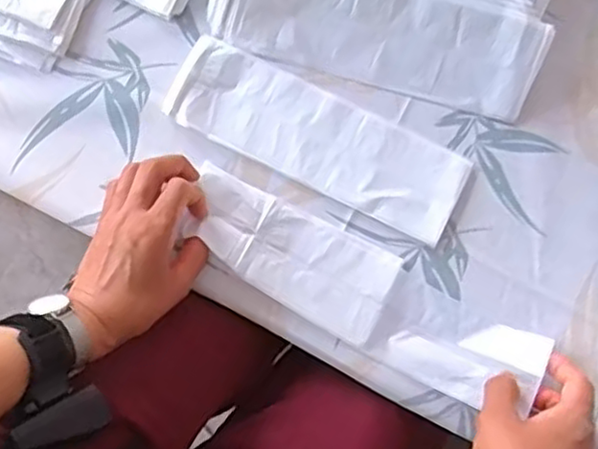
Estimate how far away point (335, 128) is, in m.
0.574
